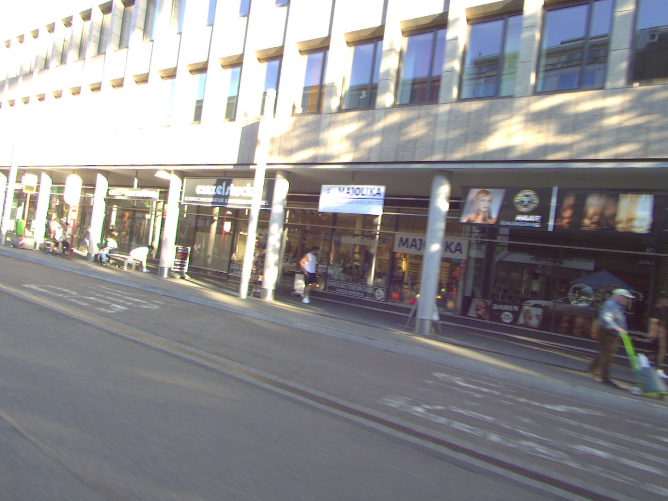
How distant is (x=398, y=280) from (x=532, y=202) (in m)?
5.83

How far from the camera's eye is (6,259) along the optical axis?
16258mm

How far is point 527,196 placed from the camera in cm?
875

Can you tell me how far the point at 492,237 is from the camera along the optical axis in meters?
14.4

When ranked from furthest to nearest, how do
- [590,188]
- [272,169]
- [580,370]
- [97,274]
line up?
1. [97,274]
2. [272,169]
3. [590,188]
4. [580,370]

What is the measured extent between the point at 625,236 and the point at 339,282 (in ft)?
30.0

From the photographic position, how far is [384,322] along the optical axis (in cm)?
1115

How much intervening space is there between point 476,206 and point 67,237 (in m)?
18.0

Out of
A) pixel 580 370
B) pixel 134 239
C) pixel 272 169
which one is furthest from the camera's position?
pixel 134 239

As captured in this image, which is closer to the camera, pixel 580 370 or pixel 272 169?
pixel 580 370

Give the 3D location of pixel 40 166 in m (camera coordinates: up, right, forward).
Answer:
(3.88, -14.11, 20.76)

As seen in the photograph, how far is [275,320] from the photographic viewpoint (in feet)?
30.6

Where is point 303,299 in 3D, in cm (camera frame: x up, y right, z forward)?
(-156, -98, 1361)

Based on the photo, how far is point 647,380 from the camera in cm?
594

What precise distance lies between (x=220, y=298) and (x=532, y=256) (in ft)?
42.1

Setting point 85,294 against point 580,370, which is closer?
point 580,370

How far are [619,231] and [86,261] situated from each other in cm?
1939

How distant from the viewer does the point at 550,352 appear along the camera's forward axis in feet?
30.6

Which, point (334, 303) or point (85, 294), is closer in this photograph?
point (85, 294)

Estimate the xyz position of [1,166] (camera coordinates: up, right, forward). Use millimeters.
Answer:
(4321, -17836, 23283)

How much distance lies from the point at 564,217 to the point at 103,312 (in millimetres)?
9554

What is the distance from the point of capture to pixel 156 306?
31.8 feet

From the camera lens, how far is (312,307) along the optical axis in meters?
12.3
